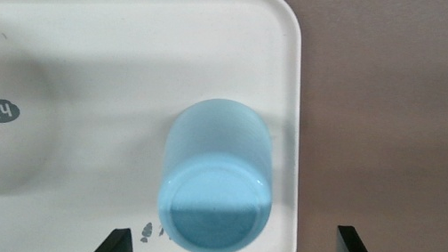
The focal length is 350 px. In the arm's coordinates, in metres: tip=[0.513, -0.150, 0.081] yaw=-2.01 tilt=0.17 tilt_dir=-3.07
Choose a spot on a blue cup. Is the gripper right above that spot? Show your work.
Blue cup: pixel (215, 190)
Where the gripper would land: (236, 234)
Gap right in the image ~ -0.009 m
Gap up in the image ~ 0.023 m
Image right, in the arm's axes = (cos(yaw), sin(yaw)) = (cos(-2.01), sin(-2.01)) = (-0.425, -0.905)
Image up, in the arm's axes = (-sin(yaw), cos(yaw)) = (0.905, -0.425)
Move = gap right * image right + gap up * image up = -0.009 * (-0.425, -0.905) + 0.023 * (0.905, -0.425) = (0.025, -0.002) m
Goal = tip + move = (0.513, -0.150) + (0.025, -0.002) = (0.538, -0.152) m
Length of the move = sqrt(0.025**2 + (-0.002)**2) = 0.025 m
Lined up (within 0.02 m)? 0.025 >= 0.02, so no
